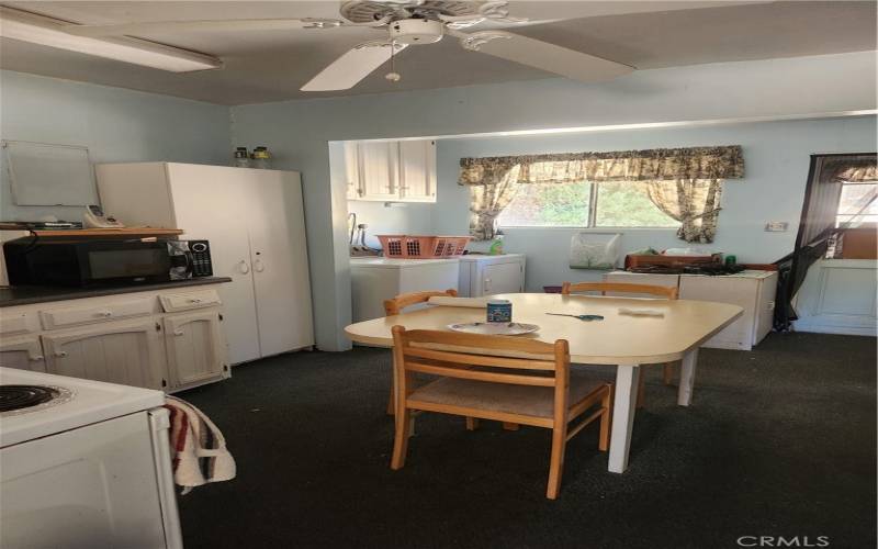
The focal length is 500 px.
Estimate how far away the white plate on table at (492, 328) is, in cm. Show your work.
Opposite edges: (448, 328), (538, 328)
Physical size ~ 34.6 cm
Size in the image = 538 - 448 = 90 px
Distance from the camera = focal length * physical size / size in the image = 500 * 34.6 / 90 = 192.2 cm
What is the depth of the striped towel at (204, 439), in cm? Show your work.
Opposite edges: (170, 395), (184, 494)
Physical size ~ 22.8 cm
Size in the image = sqrt((184 - 170)**2 + (494 - 395)**2) = 100 px
Distance from the camera = focal length * physical size / size in the image = 500 * 22.8 / 100 = 114.0 cm
